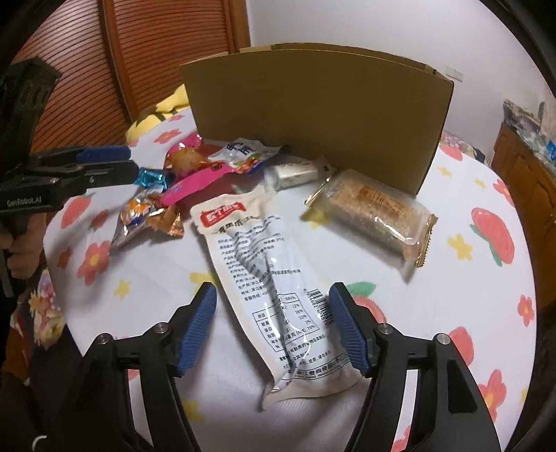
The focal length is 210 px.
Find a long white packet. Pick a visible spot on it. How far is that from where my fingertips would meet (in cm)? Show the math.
Where the fingertips would meet: at (273, 289), depth ≈ 12.9 cm
Long white packet: at (277, 298), depth ≈ 11.7 cm
Forward = object depth - fingertip depth = 11.7 - 12.9 = -1.2 cm
Right of the fingertips ≈ 0.2 cm
Down from the fingertips ≈ 0.2 cm
Straight-line distance = √(forward² + right² + down²) = √((-1.2)² + 0.2² + 0.2²) = 1.2 cm
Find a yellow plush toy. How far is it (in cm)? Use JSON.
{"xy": [153, 115], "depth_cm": 53.0}
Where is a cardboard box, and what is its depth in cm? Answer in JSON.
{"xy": [369, 110], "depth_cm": 14.4}
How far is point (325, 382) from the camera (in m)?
0.09
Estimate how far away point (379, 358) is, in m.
0.06
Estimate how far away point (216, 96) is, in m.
0.21
